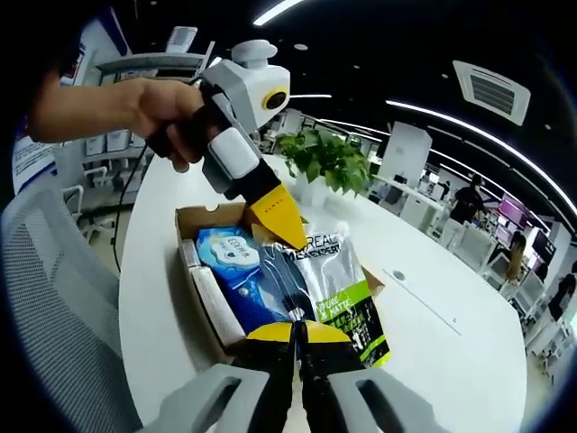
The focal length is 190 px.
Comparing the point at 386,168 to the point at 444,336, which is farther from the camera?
the point at 386,168

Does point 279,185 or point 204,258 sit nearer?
point 279,185

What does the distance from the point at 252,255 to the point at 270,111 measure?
9.02 inches

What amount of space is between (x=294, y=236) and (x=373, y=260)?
429mm

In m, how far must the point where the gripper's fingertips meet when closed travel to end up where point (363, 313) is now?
0.053

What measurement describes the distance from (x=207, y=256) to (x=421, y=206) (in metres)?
3.168

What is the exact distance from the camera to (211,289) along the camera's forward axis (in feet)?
0.681

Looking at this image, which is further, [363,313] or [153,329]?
[153,329]

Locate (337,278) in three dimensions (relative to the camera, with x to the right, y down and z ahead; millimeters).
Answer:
(32, 37, 146)

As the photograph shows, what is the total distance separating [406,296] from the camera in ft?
1.255

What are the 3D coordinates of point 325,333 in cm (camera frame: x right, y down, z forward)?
(1.5, 5.3, 8.9)

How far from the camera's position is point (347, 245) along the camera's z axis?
160 millimetres

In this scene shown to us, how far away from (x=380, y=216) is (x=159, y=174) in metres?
1.087

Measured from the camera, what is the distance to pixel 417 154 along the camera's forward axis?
4.440 metres

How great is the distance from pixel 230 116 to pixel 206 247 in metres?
0.275

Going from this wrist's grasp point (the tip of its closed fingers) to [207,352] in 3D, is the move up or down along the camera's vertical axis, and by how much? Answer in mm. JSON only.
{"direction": "down", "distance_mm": 98}

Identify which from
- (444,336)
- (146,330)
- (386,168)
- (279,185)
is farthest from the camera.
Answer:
(386,168)

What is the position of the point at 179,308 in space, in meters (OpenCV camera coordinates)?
(-0.174, 0.115, 0.228)

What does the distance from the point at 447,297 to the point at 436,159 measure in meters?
6.797

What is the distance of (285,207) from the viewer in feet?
0.409

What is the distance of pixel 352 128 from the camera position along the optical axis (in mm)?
5554

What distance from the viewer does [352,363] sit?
61 millimetres

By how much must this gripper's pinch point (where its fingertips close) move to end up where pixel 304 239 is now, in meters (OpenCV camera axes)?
(-0.006, -0.050, 0.005)

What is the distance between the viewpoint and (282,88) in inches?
5.35

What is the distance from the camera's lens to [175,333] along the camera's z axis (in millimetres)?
191

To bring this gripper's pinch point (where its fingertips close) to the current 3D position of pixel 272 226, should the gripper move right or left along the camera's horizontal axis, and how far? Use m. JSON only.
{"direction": "left", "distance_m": 0.028}

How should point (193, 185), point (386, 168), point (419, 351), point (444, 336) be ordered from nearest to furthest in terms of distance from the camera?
point (419, 351) → point (444, 336) → point (193, 185) → point (386, 168)
